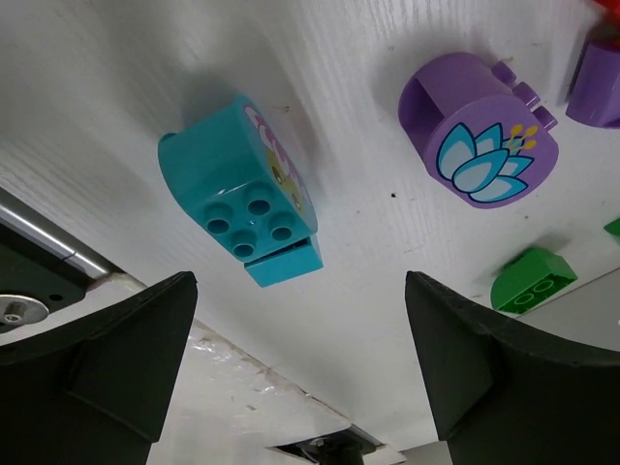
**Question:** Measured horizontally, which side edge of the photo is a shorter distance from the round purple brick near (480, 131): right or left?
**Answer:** right

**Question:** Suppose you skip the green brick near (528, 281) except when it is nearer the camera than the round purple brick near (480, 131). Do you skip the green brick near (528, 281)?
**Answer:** yes

